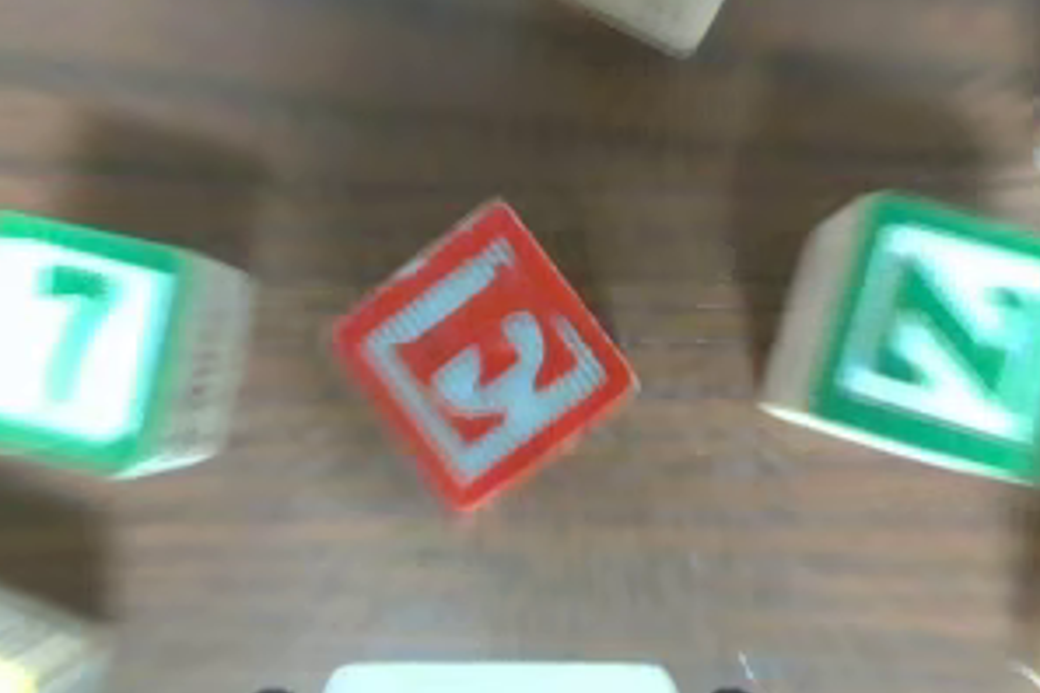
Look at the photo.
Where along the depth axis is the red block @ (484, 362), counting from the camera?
14.3 cm
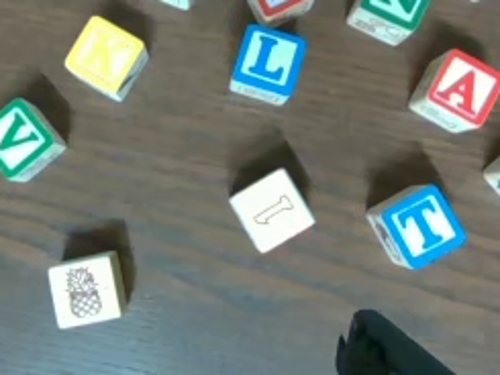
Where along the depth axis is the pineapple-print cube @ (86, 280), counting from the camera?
31.4 cm
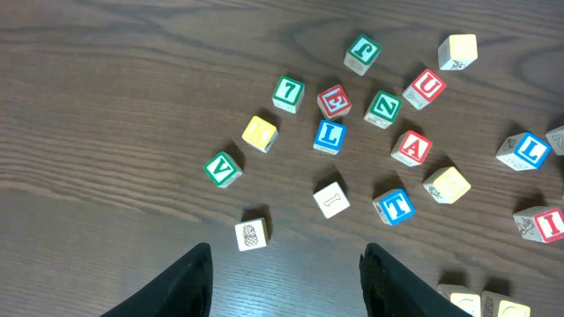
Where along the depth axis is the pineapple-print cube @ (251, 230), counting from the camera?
31.4 cm
